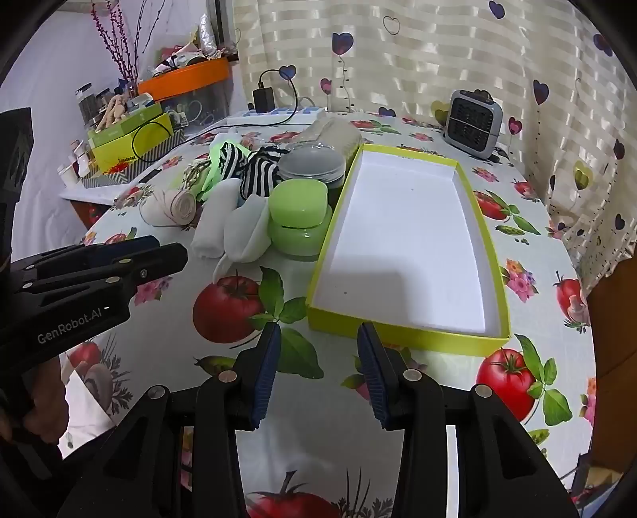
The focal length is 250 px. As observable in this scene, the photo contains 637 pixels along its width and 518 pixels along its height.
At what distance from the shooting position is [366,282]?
207 mm

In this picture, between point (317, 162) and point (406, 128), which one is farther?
point (406, 128)

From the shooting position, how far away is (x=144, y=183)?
0.388 metres

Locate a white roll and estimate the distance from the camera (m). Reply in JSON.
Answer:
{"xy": [213, 223], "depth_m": 0.231}

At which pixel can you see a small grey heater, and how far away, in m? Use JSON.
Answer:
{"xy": [474, 120], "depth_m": 0.345}

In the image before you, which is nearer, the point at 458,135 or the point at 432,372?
the point at 432,372

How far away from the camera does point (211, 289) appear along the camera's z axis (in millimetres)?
211

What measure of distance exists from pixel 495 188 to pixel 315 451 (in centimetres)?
43.3

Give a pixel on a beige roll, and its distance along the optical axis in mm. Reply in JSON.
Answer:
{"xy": [171, 207], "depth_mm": 245}

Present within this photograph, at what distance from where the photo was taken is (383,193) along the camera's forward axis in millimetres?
290

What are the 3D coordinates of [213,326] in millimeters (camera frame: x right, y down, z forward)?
(-86, 49, 187)

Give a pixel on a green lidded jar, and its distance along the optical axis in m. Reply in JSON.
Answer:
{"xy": [301, 217], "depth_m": 0.188}

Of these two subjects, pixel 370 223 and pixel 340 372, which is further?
pixel 370 223

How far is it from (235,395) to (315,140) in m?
0.278

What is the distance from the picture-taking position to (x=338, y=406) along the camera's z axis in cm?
14.4

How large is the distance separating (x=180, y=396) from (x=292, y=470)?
0.101 meters

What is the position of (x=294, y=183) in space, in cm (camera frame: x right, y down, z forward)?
(-2.0, -7.4, 20.5)

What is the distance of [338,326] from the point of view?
0.169 metres

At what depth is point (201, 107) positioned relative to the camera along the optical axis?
555 mm

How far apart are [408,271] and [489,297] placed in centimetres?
8.0

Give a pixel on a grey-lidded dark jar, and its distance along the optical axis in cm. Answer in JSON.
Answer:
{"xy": [311, 165], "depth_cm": 23.0}

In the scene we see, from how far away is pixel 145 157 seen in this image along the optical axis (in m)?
0.436

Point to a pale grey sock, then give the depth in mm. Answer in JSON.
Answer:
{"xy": [247, 229], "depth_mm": 197}
